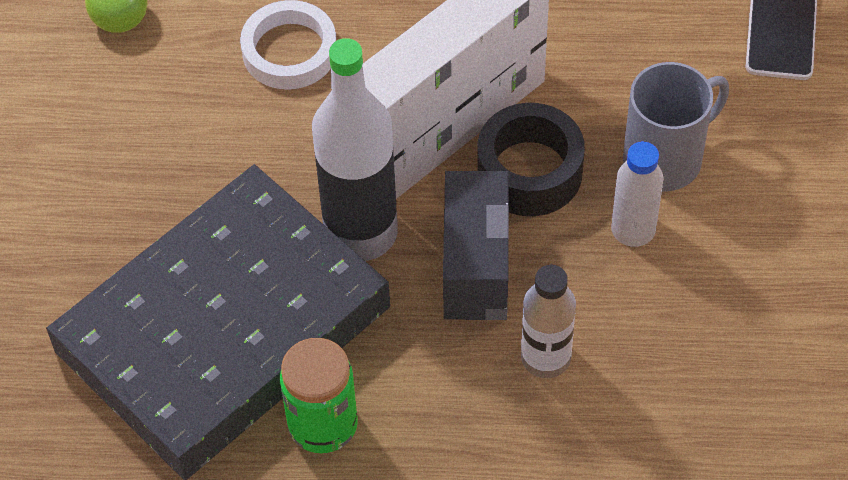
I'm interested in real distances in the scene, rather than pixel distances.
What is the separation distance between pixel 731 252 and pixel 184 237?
0.553 m

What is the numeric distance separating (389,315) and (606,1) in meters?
0.462

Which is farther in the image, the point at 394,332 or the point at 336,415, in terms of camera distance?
the point at 394,332

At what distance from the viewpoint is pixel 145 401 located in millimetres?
1893

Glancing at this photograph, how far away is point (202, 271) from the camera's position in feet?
6.458

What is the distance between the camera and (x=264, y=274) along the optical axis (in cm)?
196.5

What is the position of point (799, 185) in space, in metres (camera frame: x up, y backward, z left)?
(0.057, -2.070, -0.390)

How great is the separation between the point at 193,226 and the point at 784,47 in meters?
0.669

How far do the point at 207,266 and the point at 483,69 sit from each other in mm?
343

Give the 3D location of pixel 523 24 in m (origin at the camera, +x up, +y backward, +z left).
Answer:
(0.219, -2.023, -0.101)

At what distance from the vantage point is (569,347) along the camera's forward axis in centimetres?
192.6

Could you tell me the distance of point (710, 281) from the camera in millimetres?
2011

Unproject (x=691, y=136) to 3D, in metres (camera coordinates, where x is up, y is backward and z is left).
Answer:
(0.103, -1.993, -0.267)

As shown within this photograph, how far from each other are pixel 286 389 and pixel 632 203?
0.397 meters

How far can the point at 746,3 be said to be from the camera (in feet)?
7.212

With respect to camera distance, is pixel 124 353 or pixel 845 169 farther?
pixel 845 169

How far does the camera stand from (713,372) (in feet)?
6.418

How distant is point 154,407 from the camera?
6.200ft

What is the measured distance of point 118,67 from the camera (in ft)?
7.112

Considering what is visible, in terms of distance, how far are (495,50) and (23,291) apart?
537 millimetres
